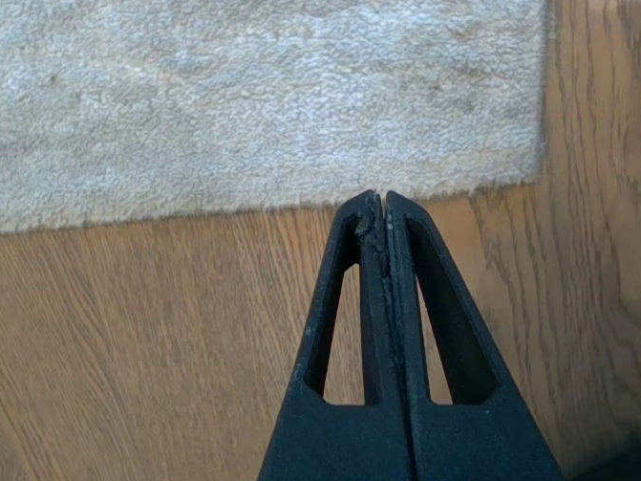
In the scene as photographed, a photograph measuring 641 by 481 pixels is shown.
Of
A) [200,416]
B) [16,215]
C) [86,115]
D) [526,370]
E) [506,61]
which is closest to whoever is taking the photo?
[506,61]

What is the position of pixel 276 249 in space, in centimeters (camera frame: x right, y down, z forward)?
(-3.5, 0.8, 49.6)

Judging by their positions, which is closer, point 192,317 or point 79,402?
point 192,317

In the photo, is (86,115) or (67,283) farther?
(67,283)

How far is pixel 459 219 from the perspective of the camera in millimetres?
479

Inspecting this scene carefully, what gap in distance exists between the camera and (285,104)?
43.8cm

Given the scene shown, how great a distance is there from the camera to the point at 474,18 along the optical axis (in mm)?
403

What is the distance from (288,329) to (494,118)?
24.0 cm

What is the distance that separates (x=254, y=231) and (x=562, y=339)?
0.894 ft

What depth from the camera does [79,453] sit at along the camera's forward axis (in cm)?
60.1

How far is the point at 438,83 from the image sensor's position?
16.41 inches

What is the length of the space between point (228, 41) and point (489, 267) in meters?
0.263

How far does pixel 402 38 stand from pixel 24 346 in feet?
1.378

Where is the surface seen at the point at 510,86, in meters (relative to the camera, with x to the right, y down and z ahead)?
(0.130, -0.104, 0.420)

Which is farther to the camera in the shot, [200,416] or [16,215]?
[200,416]

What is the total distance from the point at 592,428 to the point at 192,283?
0.377 m

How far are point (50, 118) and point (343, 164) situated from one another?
8.62 inches

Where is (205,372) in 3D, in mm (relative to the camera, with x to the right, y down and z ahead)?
(-102, 118, 549)

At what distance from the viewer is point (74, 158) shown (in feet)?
1.534

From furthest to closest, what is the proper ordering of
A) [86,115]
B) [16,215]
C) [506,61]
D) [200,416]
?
[200,416] > [16,215] > [86,115] > [506,61]

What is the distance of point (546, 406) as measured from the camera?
54.2 cm

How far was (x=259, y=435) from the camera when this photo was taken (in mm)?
572

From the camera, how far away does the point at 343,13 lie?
41.1 centimetres
